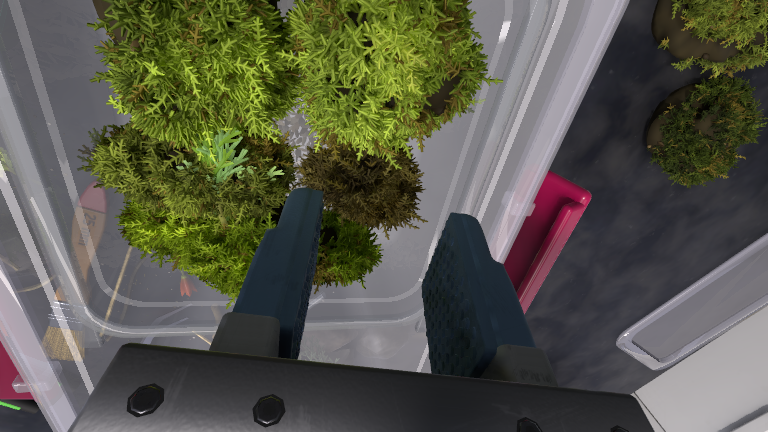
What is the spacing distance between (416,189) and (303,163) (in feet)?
0.17

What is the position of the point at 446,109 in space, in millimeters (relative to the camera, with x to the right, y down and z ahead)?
(22, -37, 128)

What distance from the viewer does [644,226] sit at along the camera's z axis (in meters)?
0.39

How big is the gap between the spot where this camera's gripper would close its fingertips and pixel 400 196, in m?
0.03

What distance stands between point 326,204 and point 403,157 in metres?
0.05

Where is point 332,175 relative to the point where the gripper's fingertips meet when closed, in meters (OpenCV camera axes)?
(-0.019, -0.027, 0.022)

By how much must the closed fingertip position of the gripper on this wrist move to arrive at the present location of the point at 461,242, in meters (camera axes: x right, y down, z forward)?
(0.026, -0.002, -0.021)

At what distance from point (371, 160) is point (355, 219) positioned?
0.03 m

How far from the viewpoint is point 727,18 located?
226mm

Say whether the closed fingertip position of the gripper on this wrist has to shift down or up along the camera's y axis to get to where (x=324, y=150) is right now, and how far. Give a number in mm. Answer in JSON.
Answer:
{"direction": "up", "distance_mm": 38}

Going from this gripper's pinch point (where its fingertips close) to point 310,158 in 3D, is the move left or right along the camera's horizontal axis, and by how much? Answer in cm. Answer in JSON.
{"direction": "left", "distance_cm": 3.0}

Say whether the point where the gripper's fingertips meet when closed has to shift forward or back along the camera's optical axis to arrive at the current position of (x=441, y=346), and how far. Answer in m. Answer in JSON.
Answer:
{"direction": "back", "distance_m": 0.023}

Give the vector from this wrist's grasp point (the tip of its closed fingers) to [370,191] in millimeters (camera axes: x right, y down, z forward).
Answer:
(-3, -20, 18)

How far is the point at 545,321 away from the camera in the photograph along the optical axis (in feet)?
1.48

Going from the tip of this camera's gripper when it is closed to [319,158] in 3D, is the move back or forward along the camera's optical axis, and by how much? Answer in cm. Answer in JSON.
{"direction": "forward", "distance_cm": 2.6}

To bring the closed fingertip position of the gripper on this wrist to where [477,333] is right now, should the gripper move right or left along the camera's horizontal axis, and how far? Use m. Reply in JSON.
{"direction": "right", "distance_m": 0.025}

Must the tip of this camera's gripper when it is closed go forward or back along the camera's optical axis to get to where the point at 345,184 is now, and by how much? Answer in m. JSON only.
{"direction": "forward", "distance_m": 0.020}

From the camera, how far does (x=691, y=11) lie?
0.23 meters

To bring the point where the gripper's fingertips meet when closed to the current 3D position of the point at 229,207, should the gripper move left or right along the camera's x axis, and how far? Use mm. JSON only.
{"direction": "left", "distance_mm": 57}

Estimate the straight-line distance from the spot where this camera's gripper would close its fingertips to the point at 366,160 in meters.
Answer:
0.04
